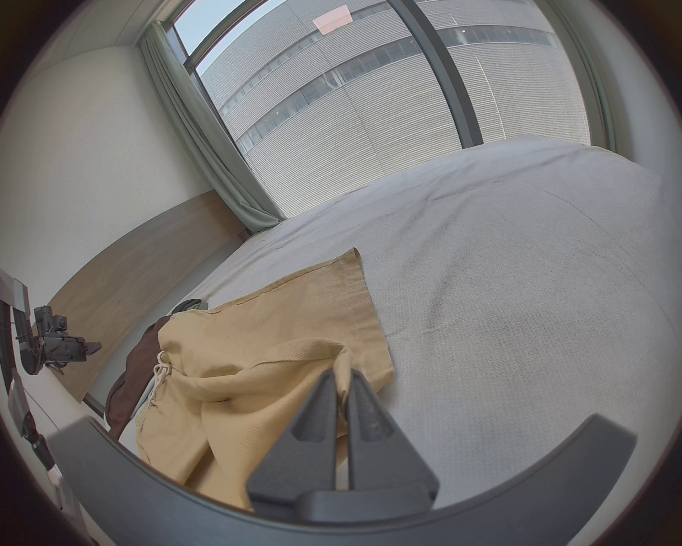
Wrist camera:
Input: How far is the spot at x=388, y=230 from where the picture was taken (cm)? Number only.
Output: 32.2
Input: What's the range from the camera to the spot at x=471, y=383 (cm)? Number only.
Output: 8.9
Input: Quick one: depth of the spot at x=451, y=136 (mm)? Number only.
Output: 799
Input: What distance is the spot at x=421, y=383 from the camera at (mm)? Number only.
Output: 106
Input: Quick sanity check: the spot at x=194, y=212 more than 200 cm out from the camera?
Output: no
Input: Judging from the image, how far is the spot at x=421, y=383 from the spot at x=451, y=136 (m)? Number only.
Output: 1.242
